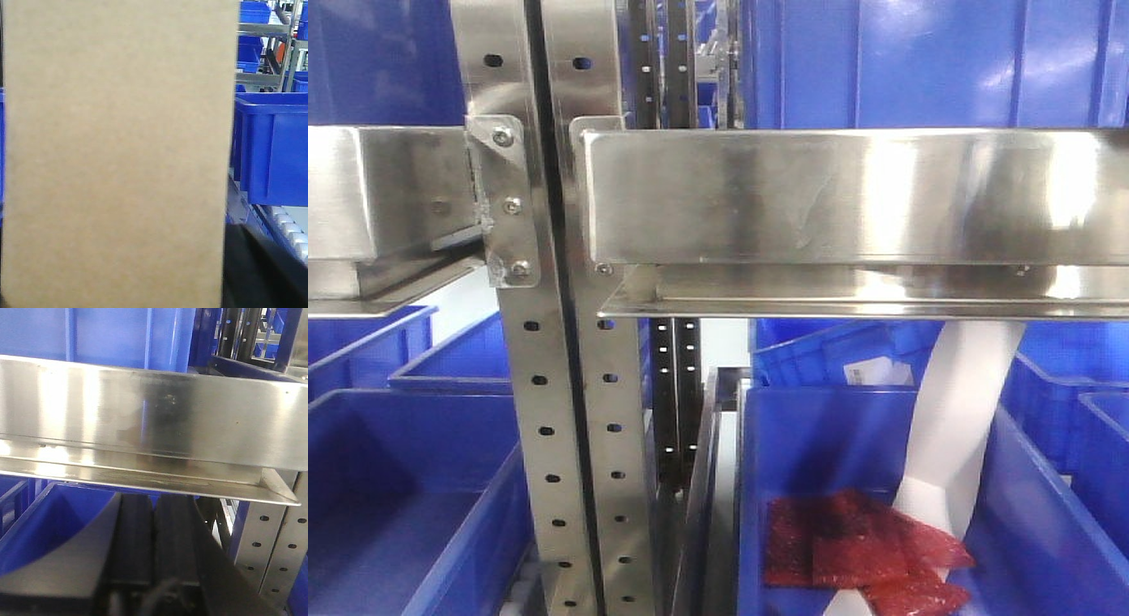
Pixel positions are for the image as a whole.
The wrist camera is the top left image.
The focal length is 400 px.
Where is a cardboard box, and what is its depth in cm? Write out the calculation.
Pixel: (113, 123)
Edges: (5, 155), (228, 156)
Size in pixels = sqrt((228 - 5)^2 + (156 - 155)^2) = 223 px
True size: about 4.6 cm
Depth = focal length * true size / size in pixels = 400 * 4.6 / 223 = 8.3 cm
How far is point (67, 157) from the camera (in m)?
0.080
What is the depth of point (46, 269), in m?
0.086
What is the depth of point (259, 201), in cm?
67.3
